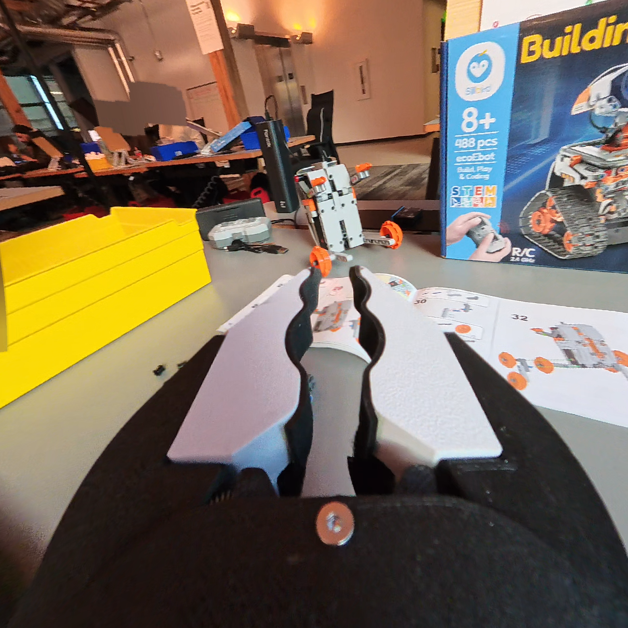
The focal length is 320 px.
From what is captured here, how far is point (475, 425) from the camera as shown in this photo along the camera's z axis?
0.222ft

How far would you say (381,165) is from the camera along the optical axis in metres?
4.68

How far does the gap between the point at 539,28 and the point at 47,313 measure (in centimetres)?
49.7

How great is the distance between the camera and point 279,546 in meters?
0.05

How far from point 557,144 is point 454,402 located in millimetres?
325

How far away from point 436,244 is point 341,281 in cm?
16.0

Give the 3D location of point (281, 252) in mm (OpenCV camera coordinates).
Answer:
(-47, -100, 512)

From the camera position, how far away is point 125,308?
1.264 feet

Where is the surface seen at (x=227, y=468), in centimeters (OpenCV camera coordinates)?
(-1.6, 2.9, 6.6)

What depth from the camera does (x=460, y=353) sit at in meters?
0.09

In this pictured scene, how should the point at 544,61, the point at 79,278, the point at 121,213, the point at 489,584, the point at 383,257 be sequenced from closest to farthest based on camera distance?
the point at 489,584 → the point at 544,61 → the point at 79,278 → the point at 383,257 → the point at 121,213

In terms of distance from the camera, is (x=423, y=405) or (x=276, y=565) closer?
(x=276, y=565)

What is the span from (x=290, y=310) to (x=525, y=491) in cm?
7.4

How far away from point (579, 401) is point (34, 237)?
634mm

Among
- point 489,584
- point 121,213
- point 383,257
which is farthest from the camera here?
point 121,213

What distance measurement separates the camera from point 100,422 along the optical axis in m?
0.28

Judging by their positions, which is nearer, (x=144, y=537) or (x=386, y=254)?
(x=144, y=537)

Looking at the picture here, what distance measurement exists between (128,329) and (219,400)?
0.37 m

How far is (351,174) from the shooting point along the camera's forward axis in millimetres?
4435

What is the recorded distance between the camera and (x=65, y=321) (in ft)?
1.12

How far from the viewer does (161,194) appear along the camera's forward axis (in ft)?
11.56

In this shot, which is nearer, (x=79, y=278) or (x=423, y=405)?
(x=423, y=405)

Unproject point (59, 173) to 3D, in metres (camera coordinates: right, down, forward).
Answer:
(-2.519, -1.430, 3.413)
